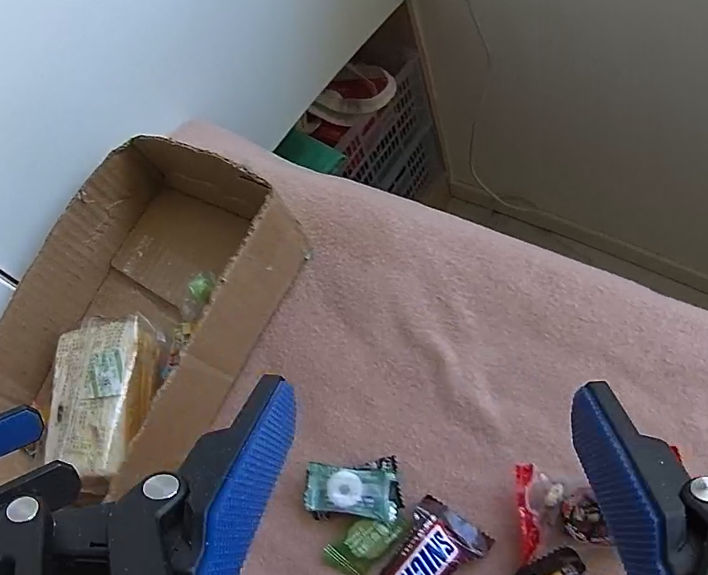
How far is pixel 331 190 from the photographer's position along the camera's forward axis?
334 mm

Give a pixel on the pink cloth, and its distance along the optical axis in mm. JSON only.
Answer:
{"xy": [591, 331], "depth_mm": 244}

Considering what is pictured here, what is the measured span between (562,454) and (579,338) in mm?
62

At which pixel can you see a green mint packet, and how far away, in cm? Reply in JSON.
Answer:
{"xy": [349, 491], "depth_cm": 23.6}

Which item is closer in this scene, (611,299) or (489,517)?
(489,517)

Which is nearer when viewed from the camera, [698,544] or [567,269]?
[698,544]

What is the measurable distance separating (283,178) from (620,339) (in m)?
0.24

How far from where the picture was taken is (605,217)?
784 mm

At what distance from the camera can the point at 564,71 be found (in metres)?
0.59

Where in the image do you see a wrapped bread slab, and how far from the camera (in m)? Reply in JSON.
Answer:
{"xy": [98, 396], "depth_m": 0.270}

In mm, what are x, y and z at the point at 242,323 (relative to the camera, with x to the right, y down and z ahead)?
(-63, 20, 280)

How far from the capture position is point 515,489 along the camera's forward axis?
0.737 feet

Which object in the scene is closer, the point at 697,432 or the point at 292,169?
the point at 697,432

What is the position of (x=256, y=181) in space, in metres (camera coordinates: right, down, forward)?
(-0.055, -0.059, 0.277)

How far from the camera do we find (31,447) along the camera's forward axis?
1.015 feet

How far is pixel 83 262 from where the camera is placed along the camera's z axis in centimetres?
34.7

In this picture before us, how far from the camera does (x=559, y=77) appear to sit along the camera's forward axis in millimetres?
601

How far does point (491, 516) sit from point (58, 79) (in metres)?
0.41

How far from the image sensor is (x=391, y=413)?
26.1 centimetres

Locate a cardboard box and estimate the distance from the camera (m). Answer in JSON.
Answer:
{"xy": [270, 240], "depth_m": 0.277}

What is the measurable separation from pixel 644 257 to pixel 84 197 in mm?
861
